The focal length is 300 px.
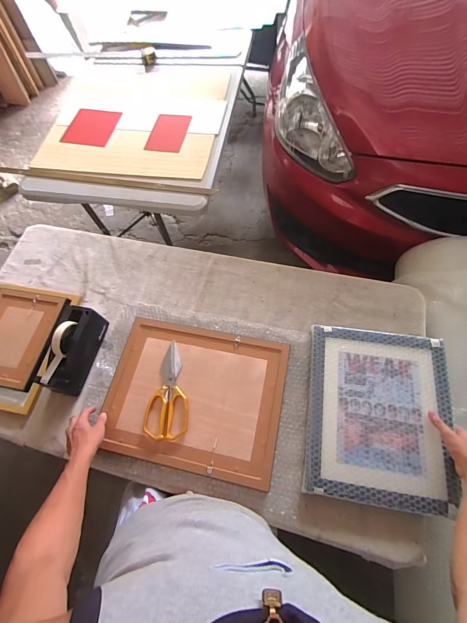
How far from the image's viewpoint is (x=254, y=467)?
2.059 ft

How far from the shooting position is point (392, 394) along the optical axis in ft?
2.173

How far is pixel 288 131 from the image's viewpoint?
3.685 feet

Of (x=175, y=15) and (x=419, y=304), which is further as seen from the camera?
(x=175, y=15)

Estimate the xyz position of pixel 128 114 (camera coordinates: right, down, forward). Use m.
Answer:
(-0.430, -0.804, 1.211)

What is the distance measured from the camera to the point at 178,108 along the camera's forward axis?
1.203 metres

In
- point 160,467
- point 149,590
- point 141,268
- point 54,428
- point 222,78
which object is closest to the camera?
point 149,590

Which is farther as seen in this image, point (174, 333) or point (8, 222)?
point (8, 222)

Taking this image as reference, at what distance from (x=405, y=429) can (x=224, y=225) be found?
5.183 ft

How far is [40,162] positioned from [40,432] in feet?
3.194

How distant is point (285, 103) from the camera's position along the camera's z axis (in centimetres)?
108.8

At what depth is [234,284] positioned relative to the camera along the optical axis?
2.737ft

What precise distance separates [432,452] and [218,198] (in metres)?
1.842

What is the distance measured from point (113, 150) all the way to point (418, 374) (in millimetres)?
1253

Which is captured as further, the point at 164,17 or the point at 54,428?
the point at 164,17

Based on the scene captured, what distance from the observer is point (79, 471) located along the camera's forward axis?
0.523m

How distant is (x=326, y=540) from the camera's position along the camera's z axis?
580 mm

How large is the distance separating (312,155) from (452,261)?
0.637 m

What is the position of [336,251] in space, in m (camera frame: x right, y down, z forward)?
(0.472, -0.275, 1.358)

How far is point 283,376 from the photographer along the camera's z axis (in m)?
0.703

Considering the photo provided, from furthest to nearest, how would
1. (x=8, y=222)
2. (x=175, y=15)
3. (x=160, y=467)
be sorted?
(x=8, y=222), (x=175, y=15), (x=160, y=467)

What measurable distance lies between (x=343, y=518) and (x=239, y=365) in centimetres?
36.6

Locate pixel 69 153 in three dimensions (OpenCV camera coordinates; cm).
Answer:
(-62.8, -60.5, 113.4)
